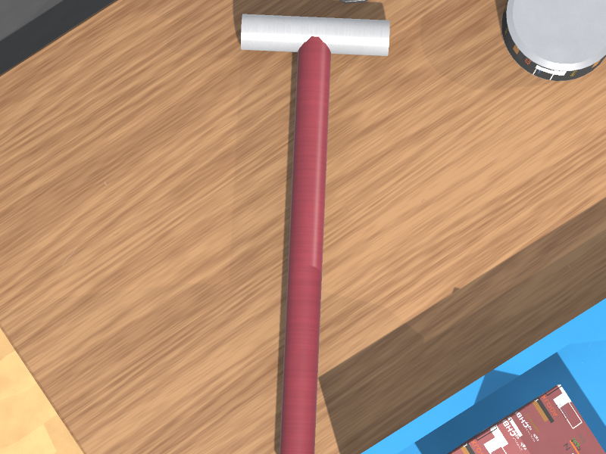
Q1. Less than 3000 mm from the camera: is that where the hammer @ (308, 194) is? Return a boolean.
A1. true

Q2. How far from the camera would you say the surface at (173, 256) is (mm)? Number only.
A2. 1143

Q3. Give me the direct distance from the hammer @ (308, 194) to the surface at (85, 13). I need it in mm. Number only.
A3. 278

